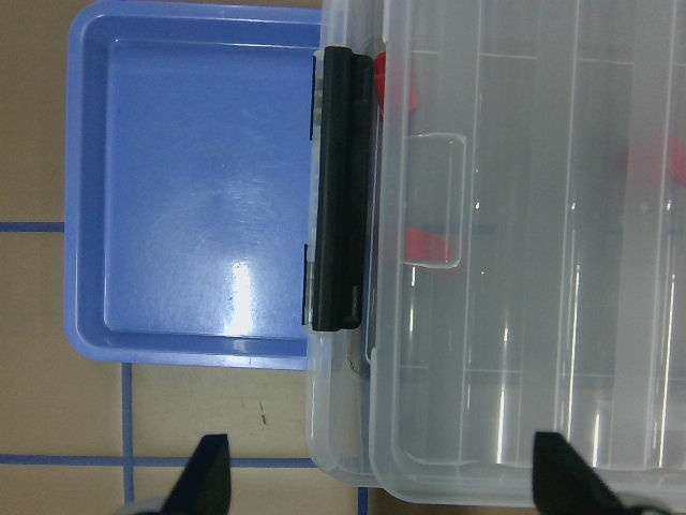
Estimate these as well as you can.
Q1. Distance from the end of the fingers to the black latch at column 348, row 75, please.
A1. About 233 millimetres.

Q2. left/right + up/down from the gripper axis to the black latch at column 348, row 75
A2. Left 10 millimetres; up 157 millimetres.

